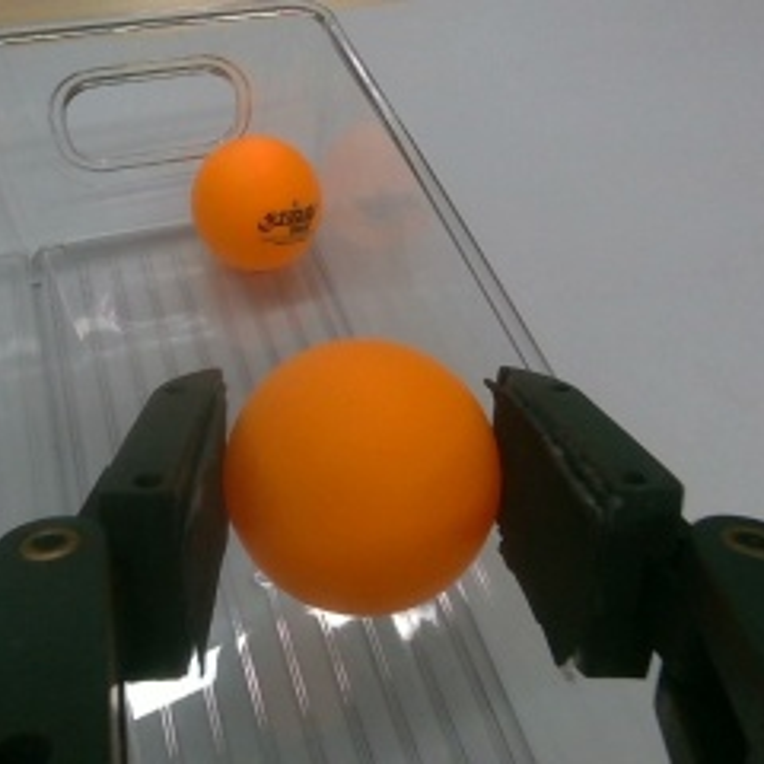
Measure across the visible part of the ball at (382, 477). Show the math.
Real span ≈ 3.5 cm
Endpoints: (227, 477), (501, 477)
Span in pixels = 501 - 227 = 274 px
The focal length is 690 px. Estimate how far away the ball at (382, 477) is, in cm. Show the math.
Distance from the camera = focal length · real span / span in pixels = 690 · 3.5 / 274 = 8.8 cm
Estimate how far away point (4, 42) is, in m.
0.170
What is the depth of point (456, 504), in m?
0.084
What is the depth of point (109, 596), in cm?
6.5
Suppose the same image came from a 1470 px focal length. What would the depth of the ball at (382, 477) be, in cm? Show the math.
Distance from the camera = focal length · real span / span in pixels = 1470 · 3.5 / 274 = 18.8 cm
